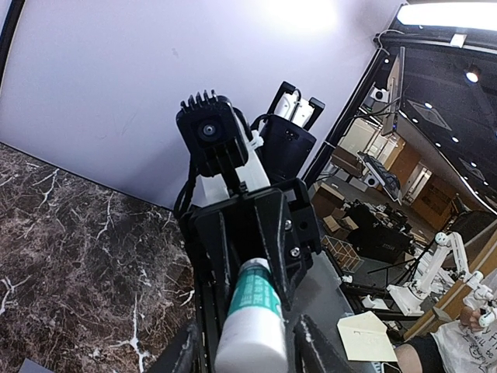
If the glue stick @ 252,347 is ranked as less distant from the camera than the small green label @ 254,291, is that ranking correct or wrong? -> correct
Rebuilding this photo as paper cutout layers, should the small green label @ 254,291 be placed in front of the glue stick @ 252,347? -> no
